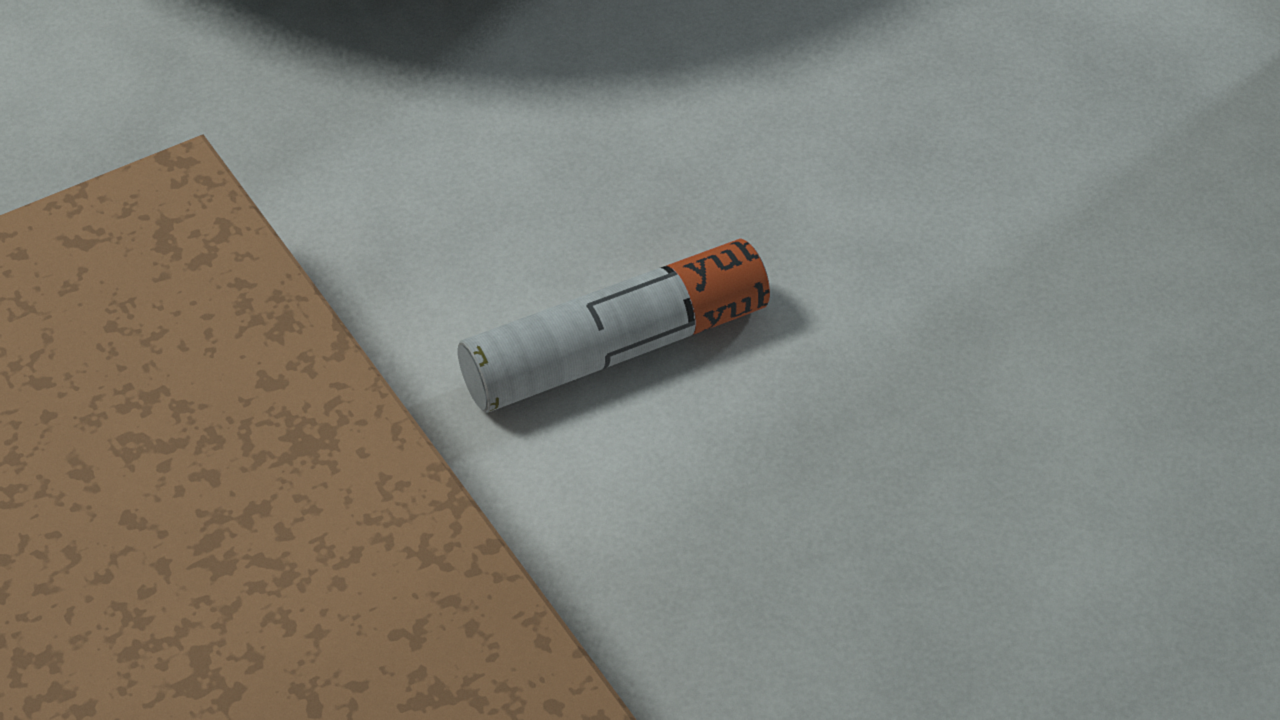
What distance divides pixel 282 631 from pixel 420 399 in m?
0.06

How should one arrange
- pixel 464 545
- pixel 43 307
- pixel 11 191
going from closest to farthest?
pixel 464 545
pixel 43 307
pixel 11 191

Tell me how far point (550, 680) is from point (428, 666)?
0.55 inches

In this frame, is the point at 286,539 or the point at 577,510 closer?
the point at 286,539

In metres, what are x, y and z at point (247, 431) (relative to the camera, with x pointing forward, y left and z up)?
(0.268, 0.049, -0.009)

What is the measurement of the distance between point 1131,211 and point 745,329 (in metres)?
0.06

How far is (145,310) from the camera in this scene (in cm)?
28.1

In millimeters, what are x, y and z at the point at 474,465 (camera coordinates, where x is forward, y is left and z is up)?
(291, 22, -14)

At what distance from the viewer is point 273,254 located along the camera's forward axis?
28.7 centimetres

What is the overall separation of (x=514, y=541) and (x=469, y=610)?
0.03m

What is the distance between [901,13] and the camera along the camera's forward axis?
35.4 cm

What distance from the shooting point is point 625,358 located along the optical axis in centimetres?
29.9

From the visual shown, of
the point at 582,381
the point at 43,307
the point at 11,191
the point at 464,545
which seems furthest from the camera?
the point at 11,191

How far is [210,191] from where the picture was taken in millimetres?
295

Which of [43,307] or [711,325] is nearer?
[43,307]

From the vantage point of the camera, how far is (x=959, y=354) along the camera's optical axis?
30.5cm

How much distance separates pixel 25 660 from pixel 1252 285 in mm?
179

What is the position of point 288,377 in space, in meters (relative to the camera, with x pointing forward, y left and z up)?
(0.273, 0.045, -0.002)

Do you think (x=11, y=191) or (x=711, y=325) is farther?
(x=11, y=191)

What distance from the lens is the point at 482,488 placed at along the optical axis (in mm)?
289

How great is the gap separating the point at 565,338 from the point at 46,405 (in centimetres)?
6.9

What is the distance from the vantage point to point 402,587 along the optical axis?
252mm

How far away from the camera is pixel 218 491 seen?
26.1 cm
